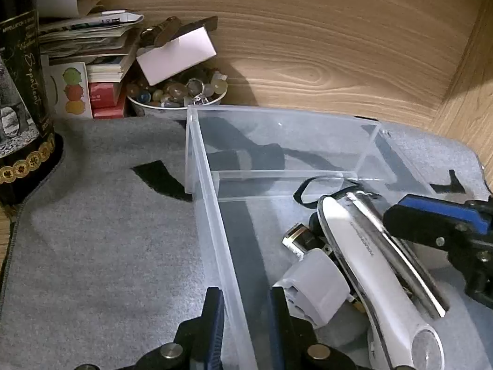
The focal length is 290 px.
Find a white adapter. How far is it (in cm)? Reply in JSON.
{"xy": [313, 287], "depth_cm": 14.9}
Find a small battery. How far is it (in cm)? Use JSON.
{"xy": [297, 238], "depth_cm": 20.0}
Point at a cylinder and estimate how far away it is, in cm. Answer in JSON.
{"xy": [393, 245], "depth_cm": 16.6}
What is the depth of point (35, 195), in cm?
16.8
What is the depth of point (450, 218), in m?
0.122
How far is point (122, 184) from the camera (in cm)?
21.8
